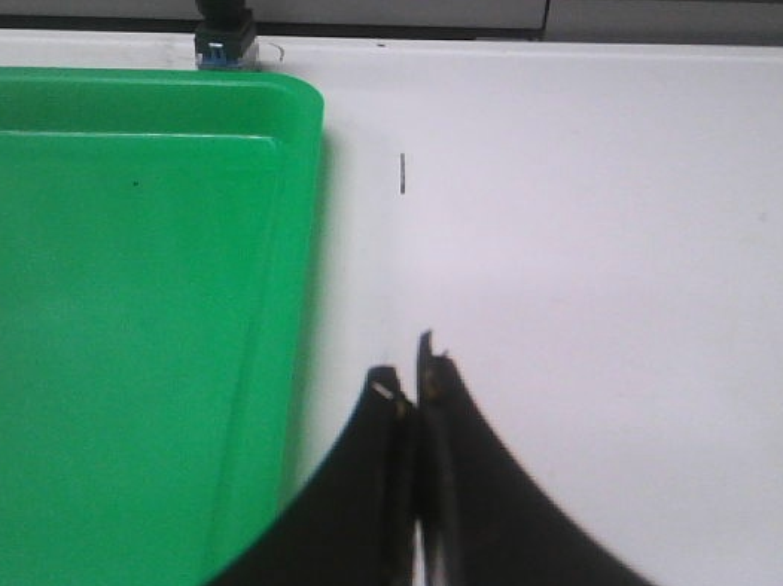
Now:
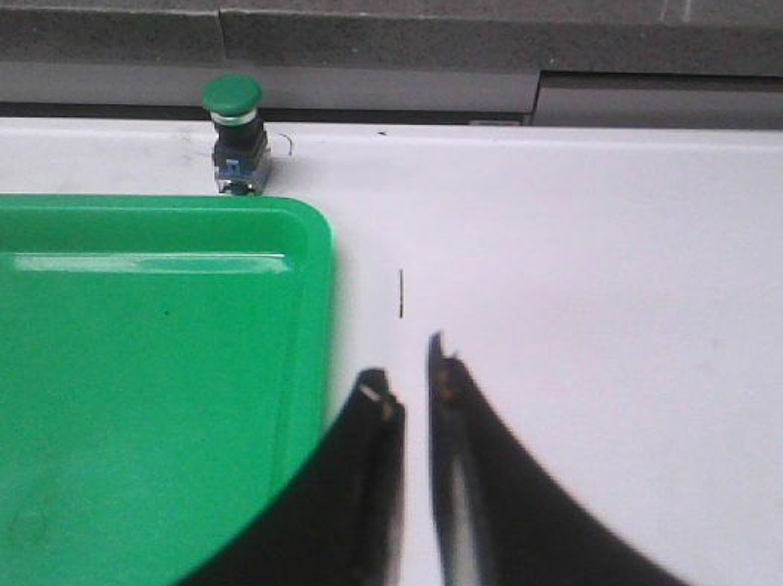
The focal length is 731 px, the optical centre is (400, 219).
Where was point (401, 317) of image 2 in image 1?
[402, 193]
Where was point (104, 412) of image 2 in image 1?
[52, 269]
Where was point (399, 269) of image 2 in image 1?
[401, 154]
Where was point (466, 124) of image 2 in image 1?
[472, 39]
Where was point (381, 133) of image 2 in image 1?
[381, 45]
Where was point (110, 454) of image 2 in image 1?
[55, 307]
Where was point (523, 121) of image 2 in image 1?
[533, 37]
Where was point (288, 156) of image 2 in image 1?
[278, 62]
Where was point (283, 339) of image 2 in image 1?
[266, 209]
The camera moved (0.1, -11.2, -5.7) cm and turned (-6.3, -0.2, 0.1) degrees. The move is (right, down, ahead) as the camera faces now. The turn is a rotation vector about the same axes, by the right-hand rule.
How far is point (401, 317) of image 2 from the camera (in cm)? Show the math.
In image 1: (402, 193)
Lens distortion: small
Without the rotation = (402, 193) rotated by (6.3, 0.2, -0.1) degrees = (404, 112)
Shift in y = 112 − 317 = -205 px
Pixels from centre = 112 − 219 = -107 px
Depth = (focal length × move down − pixels from centre × move ahead) / shift = (731 × (-11.2) − (-107) × (-5.7)) / (-205) = (-8187.2 − 609.9) / (-205) = -8797.1 / (-205) = 42.9 cm
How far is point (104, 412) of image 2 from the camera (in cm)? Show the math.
In image 1: (52, 269)
Lens distortion: small
Without the rotation = (52, 269) rotated by (6.3, 0.2, -0.1) degrees = (56, 189)
Shift in y = 189 − 412 = -223 px
Pixels from centre = 189 − 219 = -30 px
Depth = (focal length × move down − pixels from centre × move ahead) / shift = (731 × (-11.2) − (-30) × (-5.7)) / (-223) = (-8187.2 − 171) / (-223) = -8358.2 / (-223) = 37.5 cm
